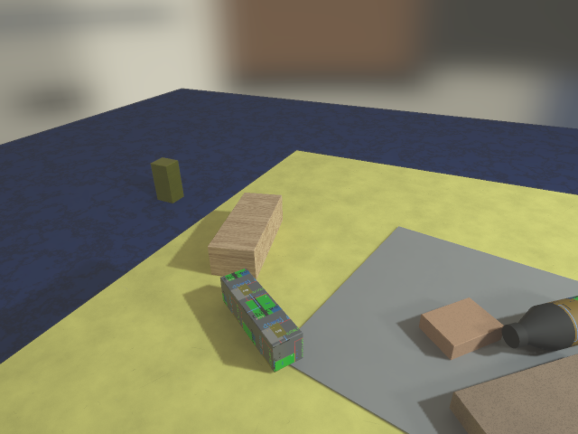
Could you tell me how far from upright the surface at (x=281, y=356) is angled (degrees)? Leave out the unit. 0
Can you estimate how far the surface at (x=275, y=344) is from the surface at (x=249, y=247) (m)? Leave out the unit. 0.204
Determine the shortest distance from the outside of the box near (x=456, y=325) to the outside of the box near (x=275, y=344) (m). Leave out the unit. 0.173
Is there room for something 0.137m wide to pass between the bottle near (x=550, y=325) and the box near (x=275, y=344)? yes
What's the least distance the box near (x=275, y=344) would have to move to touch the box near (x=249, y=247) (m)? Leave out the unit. 0.033
